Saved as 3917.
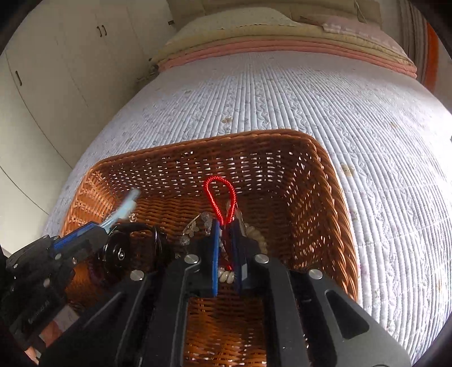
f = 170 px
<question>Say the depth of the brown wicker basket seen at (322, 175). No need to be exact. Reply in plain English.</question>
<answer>The camera sees the brown wicker basket seen at (322, 175) at a depth of 11 cm.</answer>
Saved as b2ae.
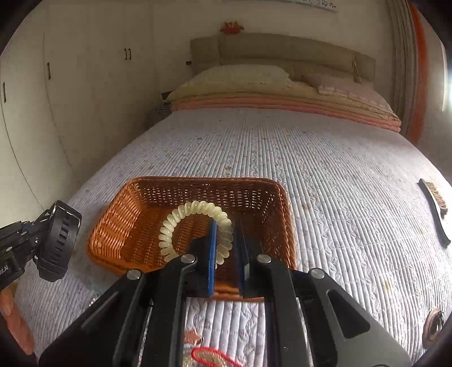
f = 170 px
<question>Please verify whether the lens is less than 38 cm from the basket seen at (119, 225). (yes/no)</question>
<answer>Yes.</answer>
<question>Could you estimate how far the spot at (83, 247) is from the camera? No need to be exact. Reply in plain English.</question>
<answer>The spot at (83, 247) appears at a camera distance of 25 cm.</answer>
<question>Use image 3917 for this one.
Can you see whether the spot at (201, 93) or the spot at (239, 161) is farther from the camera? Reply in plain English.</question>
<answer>Of the pair the spot at (201, 93) and the spot at (239, 161), the one farther out is the spot at (201, 93).</answer>
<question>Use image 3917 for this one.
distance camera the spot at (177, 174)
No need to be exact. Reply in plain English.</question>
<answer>By my estimate, the spot at (177, 174) is 18 cm from the camera.</answer>
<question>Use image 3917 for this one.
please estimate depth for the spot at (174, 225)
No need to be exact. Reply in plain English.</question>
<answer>The distance from the camera to the spot at (174, 225) is 17 cm.</answer>
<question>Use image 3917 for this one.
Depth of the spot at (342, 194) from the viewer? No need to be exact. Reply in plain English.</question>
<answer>In camera coordinates, the spot at (342, 194) has a depth of 10 cm.</answer>
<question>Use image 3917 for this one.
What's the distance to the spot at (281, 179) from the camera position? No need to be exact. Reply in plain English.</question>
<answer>By my estimate, the spot at (281, 179) is 17 cm from the camera.</answer>
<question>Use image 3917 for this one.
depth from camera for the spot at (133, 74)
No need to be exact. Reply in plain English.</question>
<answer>Along the camera's viewing axis, the spot at (133, 74) is 126 cm out.</answer>
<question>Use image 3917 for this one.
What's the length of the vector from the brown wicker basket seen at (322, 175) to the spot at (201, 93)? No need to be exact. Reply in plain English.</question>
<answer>Measured in 3D, the distance from the brown wicker basket seen at (322, 175) to the spot at (201, 93) is 40 cm.</answer>
